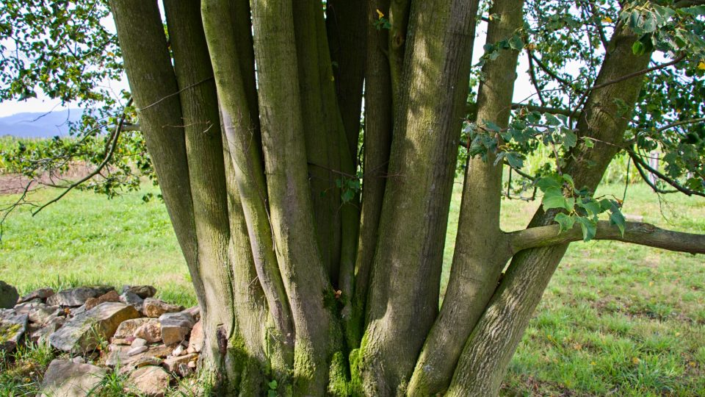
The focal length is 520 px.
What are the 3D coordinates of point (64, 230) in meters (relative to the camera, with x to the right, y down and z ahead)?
(-5.50, 0.61, 9.85)

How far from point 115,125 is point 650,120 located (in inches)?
165

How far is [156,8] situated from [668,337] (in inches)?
195

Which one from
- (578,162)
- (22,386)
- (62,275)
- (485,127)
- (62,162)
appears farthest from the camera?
(62,275)

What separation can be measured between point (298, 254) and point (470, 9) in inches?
62.0

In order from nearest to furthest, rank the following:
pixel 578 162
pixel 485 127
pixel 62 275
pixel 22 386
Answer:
1. pixel 485 127
2. pixel 578 162
3. pixel 22 386
4. pixel 62 275

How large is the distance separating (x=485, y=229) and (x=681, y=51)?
1.20 metres

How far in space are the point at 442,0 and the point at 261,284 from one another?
6.01 feet

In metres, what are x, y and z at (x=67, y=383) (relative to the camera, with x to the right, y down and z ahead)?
(-1.88, 1.22, 3.41)

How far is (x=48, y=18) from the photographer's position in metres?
4.41

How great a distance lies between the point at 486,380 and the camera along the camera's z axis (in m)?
2.91

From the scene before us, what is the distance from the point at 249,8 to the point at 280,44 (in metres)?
0.66

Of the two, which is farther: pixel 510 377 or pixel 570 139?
pixel 510 377

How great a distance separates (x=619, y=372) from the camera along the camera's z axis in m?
4.00

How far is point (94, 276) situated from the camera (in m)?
6.54

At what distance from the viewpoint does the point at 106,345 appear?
403 centimetres

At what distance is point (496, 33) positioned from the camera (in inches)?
102

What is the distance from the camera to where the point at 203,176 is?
10.1 feet

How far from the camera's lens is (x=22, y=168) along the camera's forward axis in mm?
4484

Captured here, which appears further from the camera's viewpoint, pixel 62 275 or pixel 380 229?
pixel 62 275

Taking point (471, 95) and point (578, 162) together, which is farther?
point (471, 95)

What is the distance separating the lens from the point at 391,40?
2.88m

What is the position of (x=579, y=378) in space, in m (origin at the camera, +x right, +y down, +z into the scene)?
(1.72, 1.37, 3.91)
